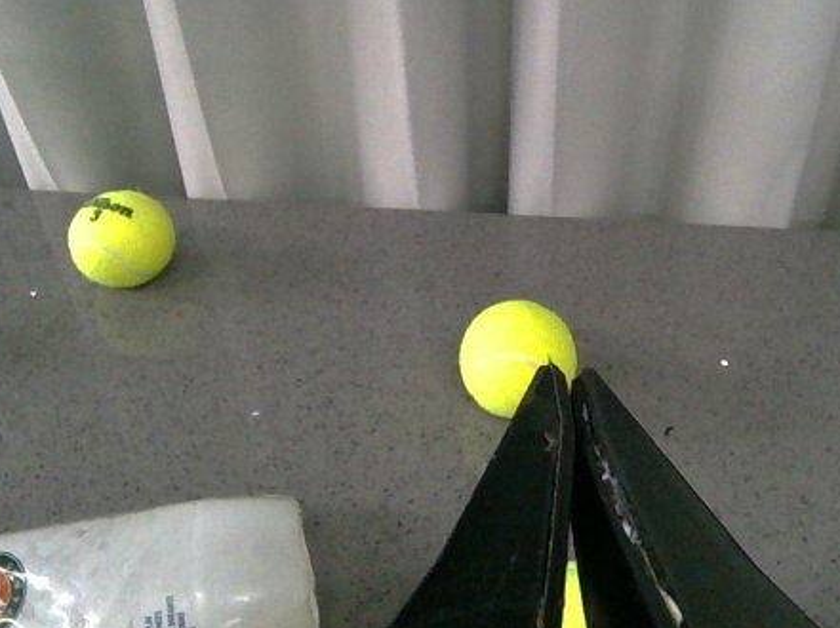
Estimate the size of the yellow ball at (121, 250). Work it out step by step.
Real size ≈ 6.6 cm
Edges: (121, 191), (121, 286)
Apparent size = 286 - 191 = 95 px
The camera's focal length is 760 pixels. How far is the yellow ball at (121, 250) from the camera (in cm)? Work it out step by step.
Distance = focal length · real size / apparent size = 760 · 6.6 / 95 = 52.8 cm
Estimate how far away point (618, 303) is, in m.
0.54
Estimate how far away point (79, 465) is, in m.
0.41
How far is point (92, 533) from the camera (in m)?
0.29
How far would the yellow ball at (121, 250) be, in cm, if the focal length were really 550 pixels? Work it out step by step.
Distance = focal length · real size / apparent size = 550 · 6.6 / 95 = 38.2 cm
